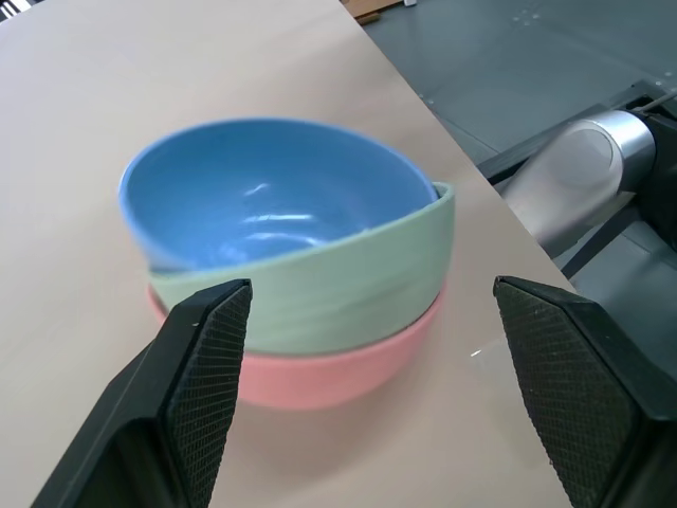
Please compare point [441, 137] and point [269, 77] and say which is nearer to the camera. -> Point [441, 137].
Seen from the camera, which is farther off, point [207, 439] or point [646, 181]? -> Point [646, 181].
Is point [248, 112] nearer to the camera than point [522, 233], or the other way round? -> Point [522, 233].
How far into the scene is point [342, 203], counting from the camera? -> 9.2 inches.
